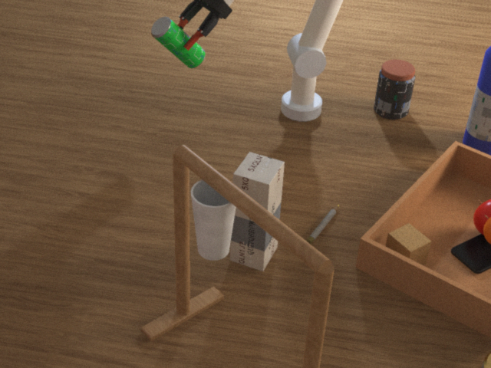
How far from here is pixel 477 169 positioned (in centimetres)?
174.3

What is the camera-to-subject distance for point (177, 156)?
119.9 centimetres

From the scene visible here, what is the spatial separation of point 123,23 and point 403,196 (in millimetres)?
1043

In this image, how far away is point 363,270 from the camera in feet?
5.050

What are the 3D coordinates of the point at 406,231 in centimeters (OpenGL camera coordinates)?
(30.5, -9.1, -153.5)

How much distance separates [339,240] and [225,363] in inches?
14.97

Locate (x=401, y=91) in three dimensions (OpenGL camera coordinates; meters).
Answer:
(0.363, 0.215, -1.885)

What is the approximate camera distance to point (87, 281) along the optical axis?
1.493 m

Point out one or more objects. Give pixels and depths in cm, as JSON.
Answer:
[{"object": "can", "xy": [177, 42], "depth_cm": 174.3}]

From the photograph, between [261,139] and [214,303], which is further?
[261,139]

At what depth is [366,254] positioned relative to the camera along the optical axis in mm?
1512

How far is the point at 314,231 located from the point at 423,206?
0.830ft

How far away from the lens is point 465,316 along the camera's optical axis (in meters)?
1.435

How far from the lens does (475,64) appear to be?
216.2cm

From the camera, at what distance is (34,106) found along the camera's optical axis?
192.8 centimetres

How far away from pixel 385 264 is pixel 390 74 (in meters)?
0.553

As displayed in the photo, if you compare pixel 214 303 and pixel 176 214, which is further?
pixel 214 303

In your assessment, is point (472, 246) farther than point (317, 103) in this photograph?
No
